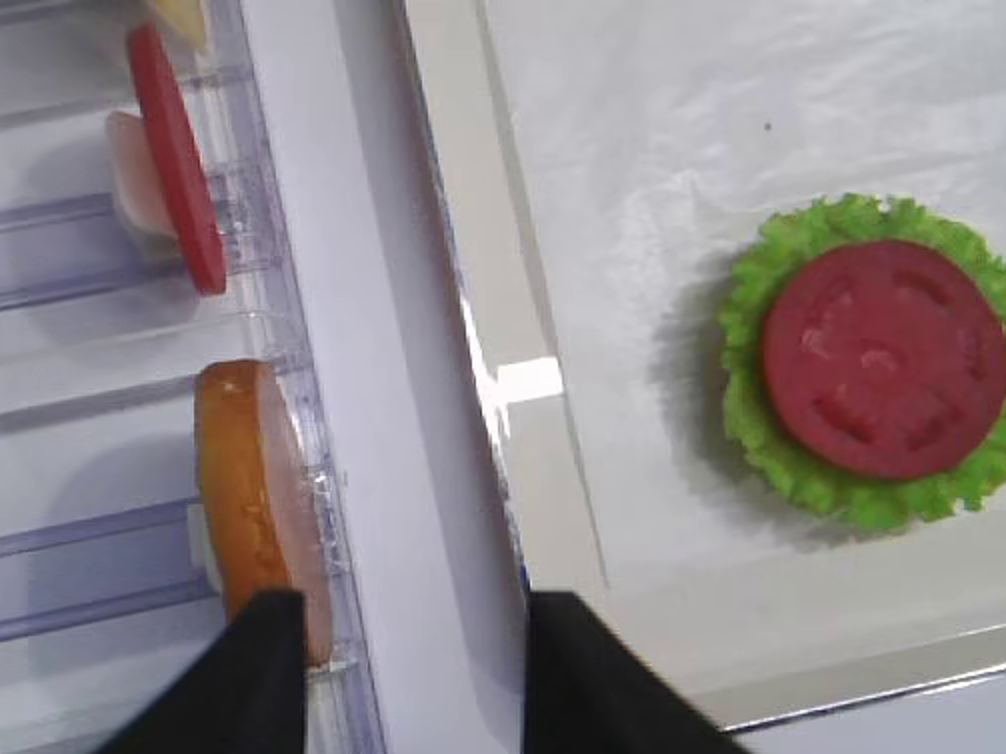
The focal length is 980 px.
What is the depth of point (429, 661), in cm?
34.1
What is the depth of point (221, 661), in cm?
9.7
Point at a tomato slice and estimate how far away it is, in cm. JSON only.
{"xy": [885, 345], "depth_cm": 32.7}
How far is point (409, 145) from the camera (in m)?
0.362
